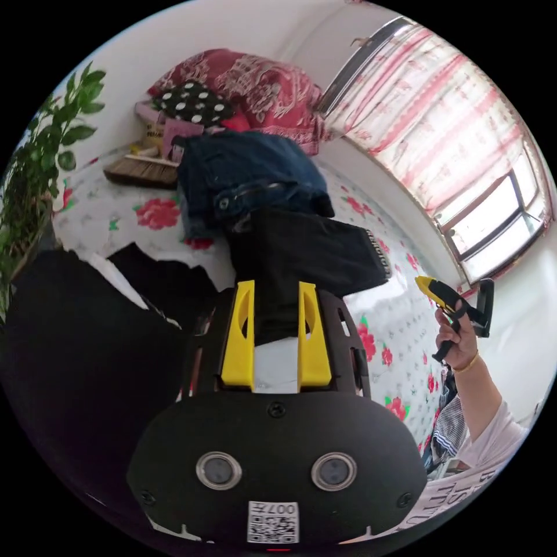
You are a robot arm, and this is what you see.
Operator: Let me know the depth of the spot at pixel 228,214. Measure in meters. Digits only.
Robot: 0.35
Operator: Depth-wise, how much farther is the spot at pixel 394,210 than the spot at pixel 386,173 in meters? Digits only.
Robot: 0.25
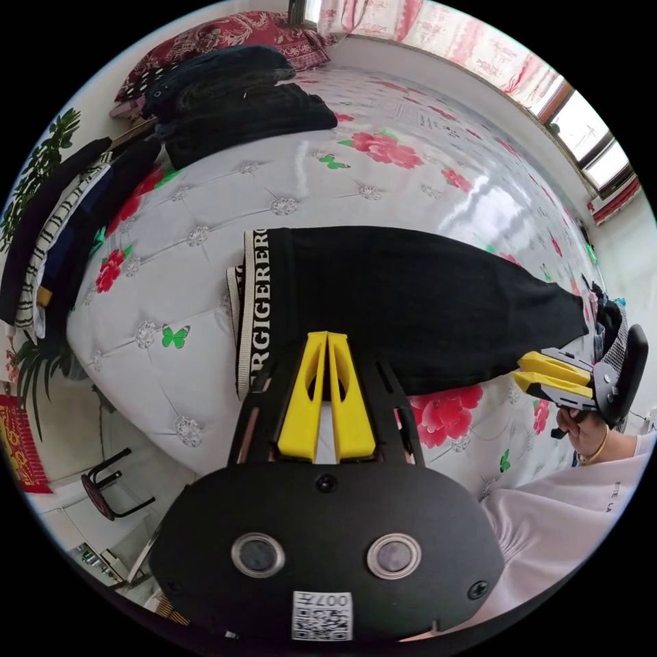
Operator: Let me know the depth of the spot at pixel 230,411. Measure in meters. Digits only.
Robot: 0.18
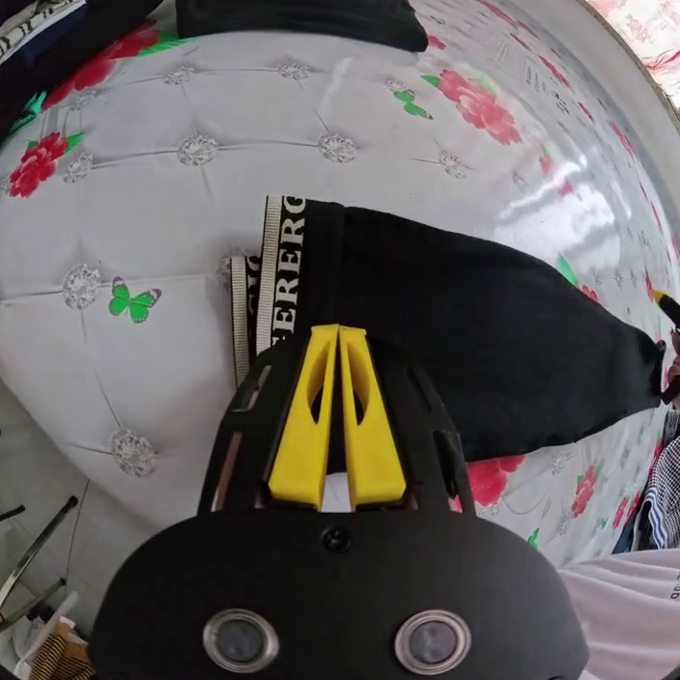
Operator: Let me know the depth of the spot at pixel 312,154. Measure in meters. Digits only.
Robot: 0.22
